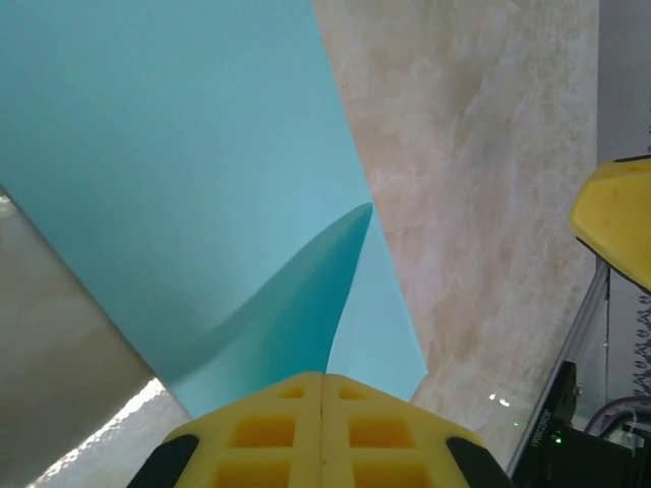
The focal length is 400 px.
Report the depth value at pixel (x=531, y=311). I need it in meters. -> Depth: 0.318 m.
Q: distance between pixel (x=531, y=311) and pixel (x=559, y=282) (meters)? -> I get 0.081 m.
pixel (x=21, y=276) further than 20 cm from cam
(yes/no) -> No.
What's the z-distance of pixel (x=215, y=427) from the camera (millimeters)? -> That's 66 mm.
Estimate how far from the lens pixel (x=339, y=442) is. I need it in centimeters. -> The depth is 6.2 cm.
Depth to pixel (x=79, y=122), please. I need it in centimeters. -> I'd estimate 8.1 cm.
